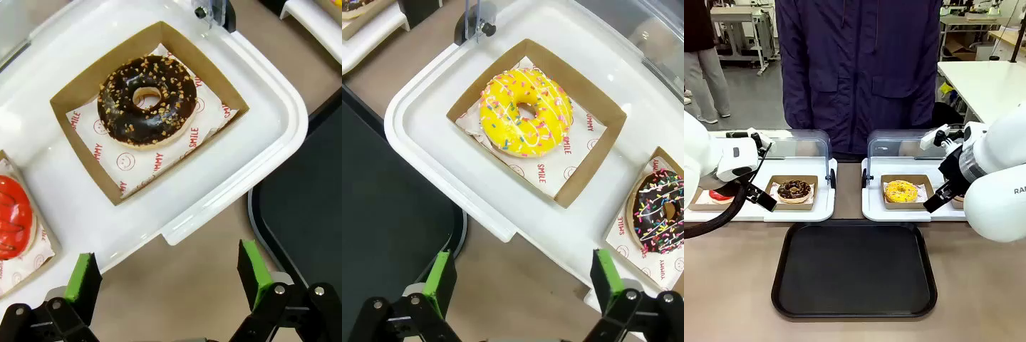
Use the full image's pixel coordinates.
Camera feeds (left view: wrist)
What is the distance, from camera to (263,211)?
0.228 meters

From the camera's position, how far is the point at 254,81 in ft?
0.753

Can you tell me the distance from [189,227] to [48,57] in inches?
10.12

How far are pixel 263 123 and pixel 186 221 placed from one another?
0.376 ft

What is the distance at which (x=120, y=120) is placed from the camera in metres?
0.216

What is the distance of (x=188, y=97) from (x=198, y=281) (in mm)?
168

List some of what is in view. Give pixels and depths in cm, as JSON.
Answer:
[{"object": "crumbed donut", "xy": [147, 101], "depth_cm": 23.3}, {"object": "paper liner", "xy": [123, 160], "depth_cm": 23.7}]

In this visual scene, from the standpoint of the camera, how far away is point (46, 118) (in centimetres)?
25.8

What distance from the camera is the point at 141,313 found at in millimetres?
228

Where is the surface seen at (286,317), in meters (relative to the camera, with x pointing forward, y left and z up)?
(0.086, -0.048, -0.059)

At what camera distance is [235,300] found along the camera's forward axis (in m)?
0.222

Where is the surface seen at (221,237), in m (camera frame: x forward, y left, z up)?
(0.233, -0.048, -0.062)

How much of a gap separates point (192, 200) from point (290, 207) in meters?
0.095

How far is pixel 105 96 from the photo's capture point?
223mm

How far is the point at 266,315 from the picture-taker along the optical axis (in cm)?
7.7
